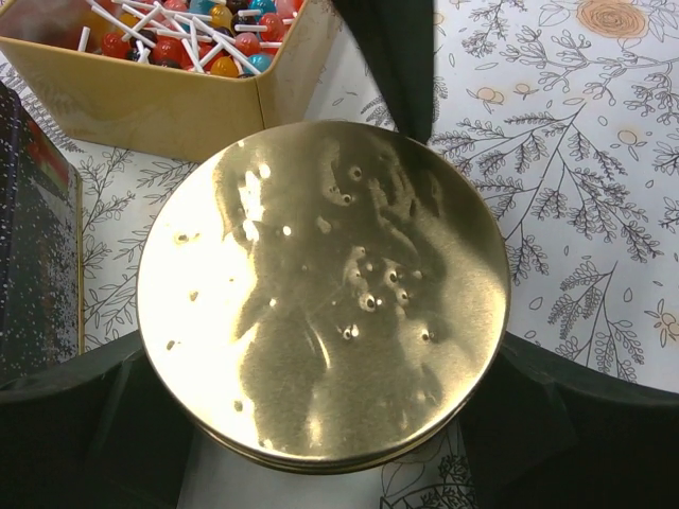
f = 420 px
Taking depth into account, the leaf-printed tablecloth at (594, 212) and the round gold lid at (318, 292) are 0.15 meters apart.
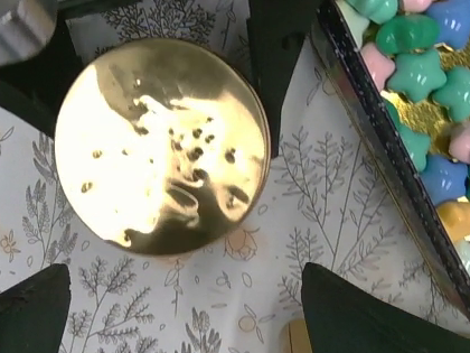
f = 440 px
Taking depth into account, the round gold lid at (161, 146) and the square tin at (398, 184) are 0.10 meters apart.
